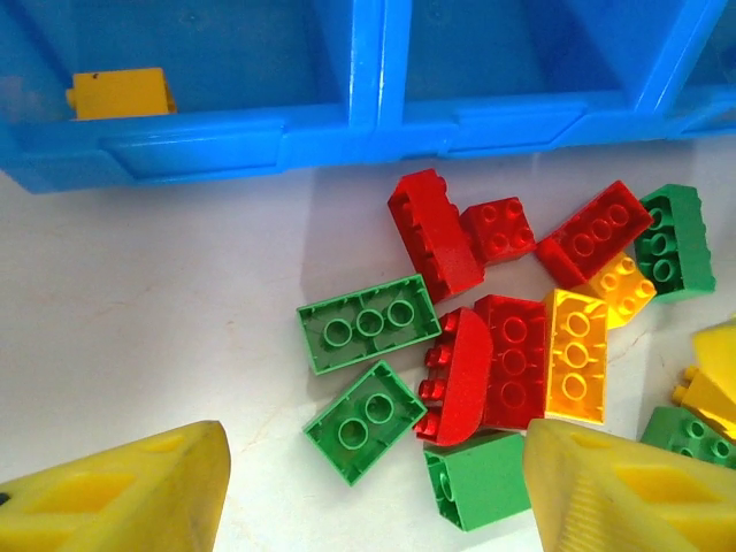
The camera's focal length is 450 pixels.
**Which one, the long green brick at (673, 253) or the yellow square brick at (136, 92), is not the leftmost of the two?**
The long green brick.

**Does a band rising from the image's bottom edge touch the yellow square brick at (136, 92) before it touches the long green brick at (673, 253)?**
No.

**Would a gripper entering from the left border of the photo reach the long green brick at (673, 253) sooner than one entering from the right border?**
No.

